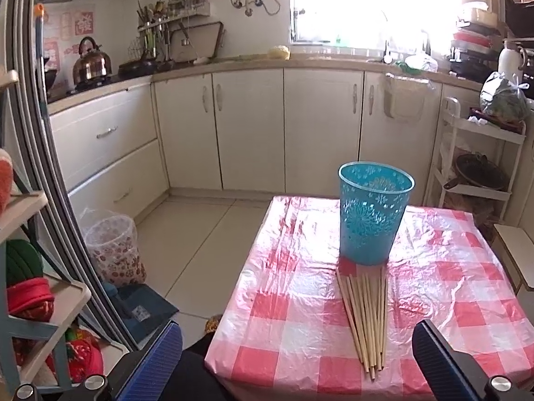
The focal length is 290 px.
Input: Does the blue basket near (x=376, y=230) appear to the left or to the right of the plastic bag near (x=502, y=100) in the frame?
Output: left
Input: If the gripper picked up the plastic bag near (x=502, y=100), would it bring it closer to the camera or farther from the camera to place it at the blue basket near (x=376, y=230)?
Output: closer
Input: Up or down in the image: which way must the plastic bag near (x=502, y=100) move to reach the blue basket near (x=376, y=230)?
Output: down
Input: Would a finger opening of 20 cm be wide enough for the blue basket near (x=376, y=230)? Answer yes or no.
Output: Yes
